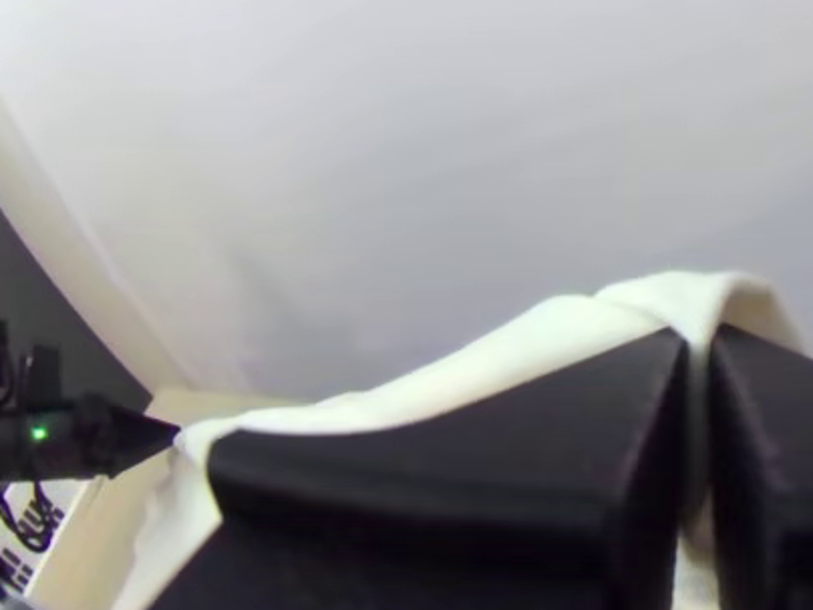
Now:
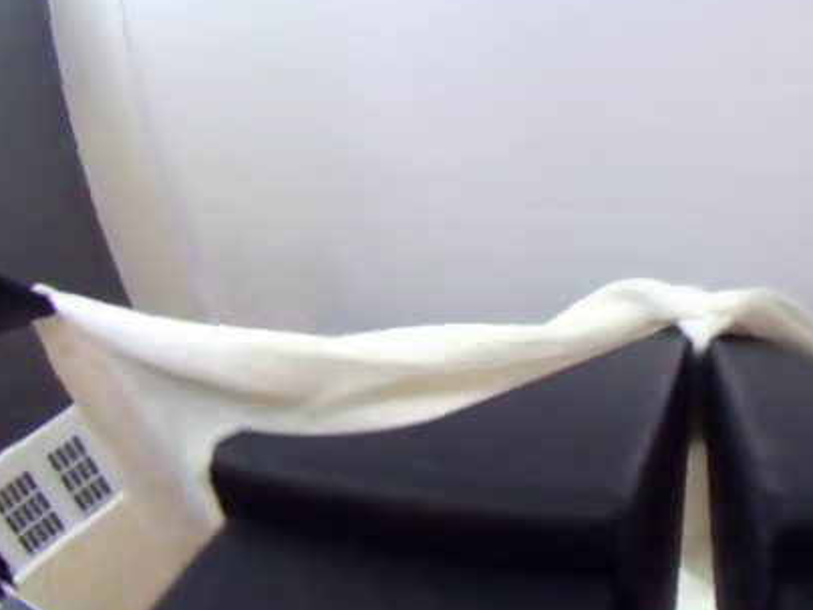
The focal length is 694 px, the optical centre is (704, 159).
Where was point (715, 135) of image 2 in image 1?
out of view
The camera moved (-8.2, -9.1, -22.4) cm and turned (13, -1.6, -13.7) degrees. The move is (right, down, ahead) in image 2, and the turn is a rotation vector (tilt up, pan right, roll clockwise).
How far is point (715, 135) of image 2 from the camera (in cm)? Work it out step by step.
Same point in image 1: out of view, so can't triangulate
Depth by eye ≈ 56.5 cm
